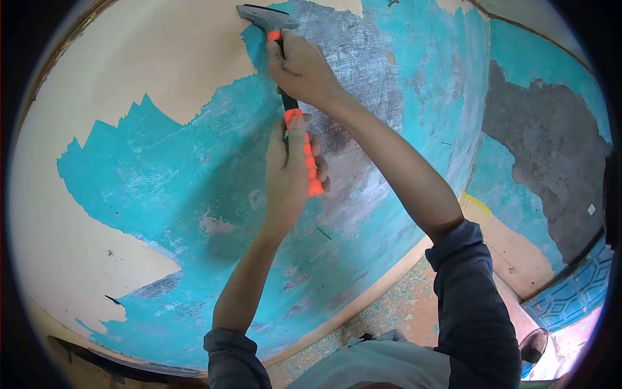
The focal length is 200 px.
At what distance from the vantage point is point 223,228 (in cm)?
40.2

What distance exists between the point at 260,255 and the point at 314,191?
0.352 feet

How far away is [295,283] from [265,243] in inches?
21.26

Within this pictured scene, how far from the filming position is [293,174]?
21.9 cm

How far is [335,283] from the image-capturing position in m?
0.93

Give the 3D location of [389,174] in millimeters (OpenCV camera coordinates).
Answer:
(98, -35, 247)

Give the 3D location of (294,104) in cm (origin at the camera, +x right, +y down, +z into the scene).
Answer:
(-2.5, -12.2, 23.1)

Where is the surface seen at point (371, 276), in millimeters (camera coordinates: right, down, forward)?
(393, 522, 1268)

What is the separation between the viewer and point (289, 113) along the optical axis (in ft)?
0.76

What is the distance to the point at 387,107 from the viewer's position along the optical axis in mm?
476

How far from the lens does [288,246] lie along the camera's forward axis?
572 mm

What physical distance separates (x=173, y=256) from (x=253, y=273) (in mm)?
252

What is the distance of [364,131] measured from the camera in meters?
0.20

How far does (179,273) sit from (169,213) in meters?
0.19

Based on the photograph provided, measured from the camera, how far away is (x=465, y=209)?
1818 millimetres

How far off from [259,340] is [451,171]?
1.60m

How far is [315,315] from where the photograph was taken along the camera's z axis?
111.1cm
